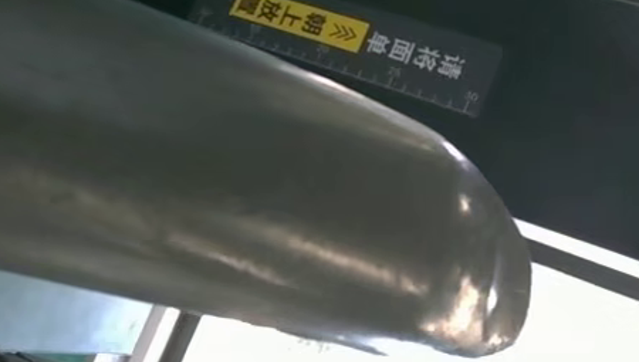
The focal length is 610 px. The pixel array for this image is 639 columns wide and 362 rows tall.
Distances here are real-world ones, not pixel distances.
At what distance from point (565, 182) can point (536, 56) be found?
76mm

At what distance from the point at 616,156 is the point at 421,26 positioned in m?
0.14

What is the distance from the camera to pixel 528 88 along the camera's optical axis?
0.36m

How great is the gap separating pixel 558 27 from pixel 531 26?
1.5 centimetres

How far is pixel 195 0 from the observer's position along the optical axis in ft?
1.35

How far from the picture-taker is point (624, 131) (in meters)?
0.35

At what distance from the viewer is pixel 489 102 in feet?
1.19

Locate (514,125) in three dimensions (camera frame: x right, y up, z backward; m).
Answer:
(0.110, 0.031, -0.357)

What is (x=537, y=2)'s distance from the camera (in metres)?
0.37

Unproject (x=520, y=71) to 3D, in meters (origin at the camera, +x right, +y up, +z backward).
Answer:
(0.115, 0.062, -0.364)

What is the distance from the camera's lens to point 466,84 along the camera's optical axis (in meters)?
0.37

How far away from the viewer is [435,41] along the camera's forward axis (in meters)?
0.38

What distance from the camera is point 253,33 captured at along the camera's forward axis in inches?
15.70

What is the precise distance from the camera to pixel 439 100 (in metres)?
0.37

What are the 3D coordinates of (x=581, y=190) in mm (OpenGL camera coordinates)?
(143, -6, -342)
